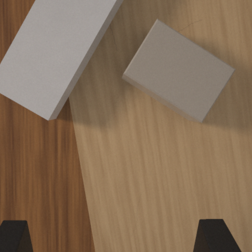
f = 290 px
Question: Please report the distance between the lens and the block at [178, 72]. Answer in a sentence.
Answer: The depth is 0.185m.

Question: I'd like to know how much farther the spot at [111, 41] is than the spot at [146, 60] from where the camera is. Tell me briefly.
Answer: Close to 0.030m.

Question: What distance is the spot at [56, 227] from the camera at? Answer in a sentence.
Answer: The camera is 0.221m from the spot at [56, 227].

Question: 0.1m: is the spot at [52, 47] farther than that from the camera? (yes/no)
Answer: Yes.

